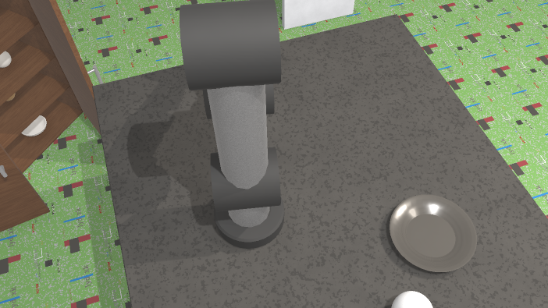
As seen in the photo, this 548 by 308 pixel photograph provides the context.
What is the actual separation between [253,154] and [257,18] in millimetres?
231

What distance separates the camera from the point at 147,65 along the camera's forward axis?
2.093m

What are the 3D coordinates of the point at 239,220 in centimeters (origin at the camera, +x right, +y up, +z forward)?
(-6.1, -11.7, 89.4)

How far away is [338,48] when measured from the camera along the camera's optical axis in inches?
48.26

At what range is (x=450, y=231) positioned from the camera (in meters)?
0.933

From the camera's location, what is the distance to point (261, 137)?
71.7 centimetres

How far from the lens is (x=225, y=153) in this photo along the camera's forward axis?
731 millimetres

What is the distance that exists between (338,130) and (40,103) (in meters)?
1.189

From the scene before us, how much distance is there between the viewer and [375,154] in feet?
3.418

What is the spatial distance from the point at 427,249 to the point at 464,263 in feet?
0.221

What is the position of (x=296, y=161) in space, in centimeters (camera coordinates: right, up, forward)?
(4.5, -1.4, 103.4)

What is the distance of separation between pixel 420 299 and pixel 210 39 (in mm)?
527

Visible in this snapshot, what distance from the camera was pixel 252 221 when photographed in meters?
0.894

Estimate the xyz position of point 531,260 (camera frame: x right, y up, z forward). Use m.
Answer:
(0.462, -0.192, 0.901)

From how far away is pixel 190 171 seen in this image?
1.022m

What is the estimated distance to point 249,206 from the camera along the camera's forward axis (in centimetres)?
82.8

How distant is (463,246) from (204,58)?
24.03 inches
